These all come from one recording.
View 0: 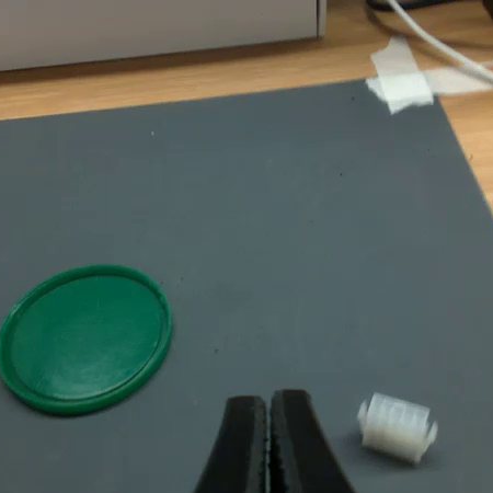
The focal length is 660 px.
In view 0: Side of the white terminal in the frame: right.
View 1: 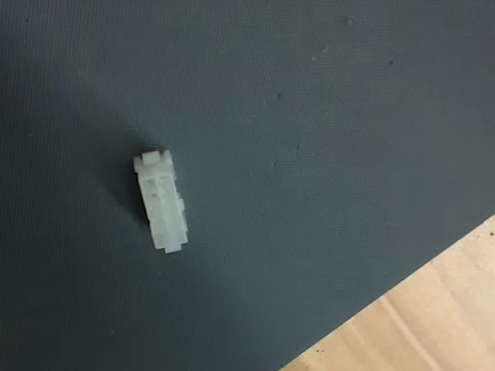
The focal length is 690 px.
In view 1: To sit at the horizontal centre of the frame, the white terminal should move right.
